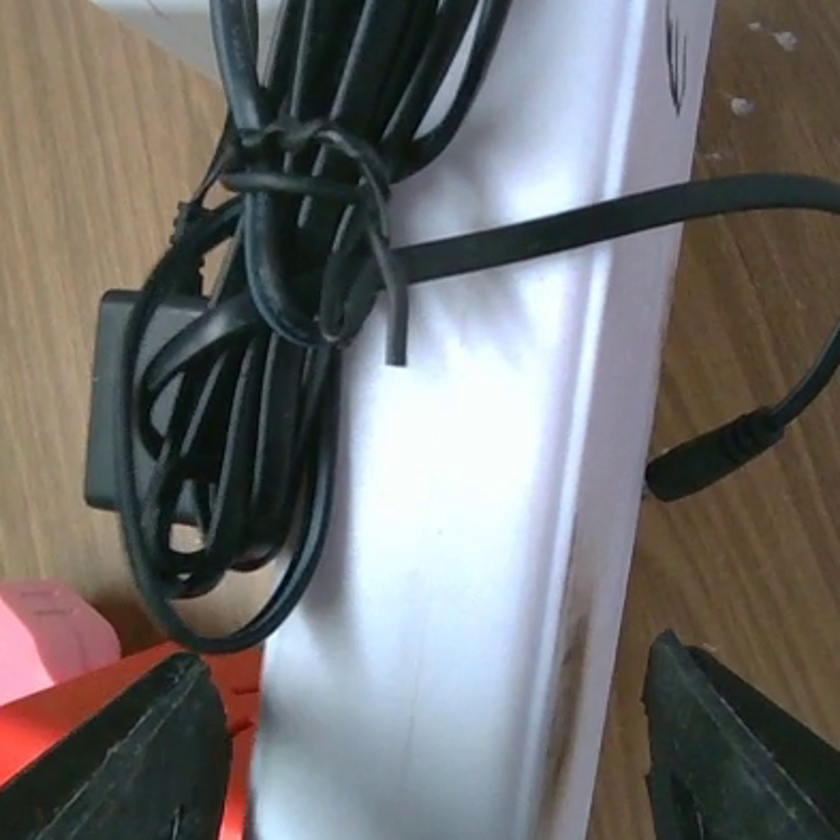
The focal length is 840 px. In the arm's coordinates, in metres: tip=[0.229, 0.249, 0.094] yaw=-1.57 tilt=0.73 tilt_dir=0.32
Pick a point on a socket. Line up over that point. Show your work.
Socket: at (473, 428)
Where the gripper would land: (437, 696)
Error right in the picture ≈ 0.010 m
Error up in the picture ≈ 0.026 m
Picture right, in the arm's axes = (cos(yaw), sin(yaw)) = (cos(-1.57), sin(-1.57)) = (0.001, -1.000)
Picture up, in the arm's axes = (-sin(yaw), cos(yaw)) = (1.000, 0.001)
Move = error right * picture right + error up * picture up = 0.010 * (0.001, -1.000) + 0.026 * (1.000, 0.001) = (0.026, -0.010) m
New position = tip + move = (0.229, 0.249) + (0.026, -0.010) = (0.255, 0.239) m
Distance to move = sqrt(0.026^2 + (-0.010)^2) = 0.028 m
Already lined up (within 0.02 m)? 0.028 >= 0.02, so no
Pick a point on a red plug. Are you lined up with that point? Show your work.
Red plug: at (18, 744)
Where the gripper would land: (437, 696)
Error right in the picture ≈ -0.071 m
Error up in the picture ≈ -0.011 m
Picture right, in the arm's axes = (cos(yaw), sin(yaw)) = (cos(-1.57), sin(-1.57)) = (0.001, -1.000)
Picture up, in the arm's axes = (-sin(yaw), cos(yaw)) = (1.000, 0.001)
Move = error right * picture right + error up * picture up = -0.071 * (0.001, -1.000) + (-0.011) * (1.000, 0.001) = (-0.011, 0.071) m
New position = tip + move = (0.229, 0.249) + (-0.011, 0.071) = (0.218, 0.320) m
Distance to move = sqrt((-0.011)^2 + 0.071^2) = 0.072 m
Lined up (within 0.02 m)? 0.072 >= 0.02, so no
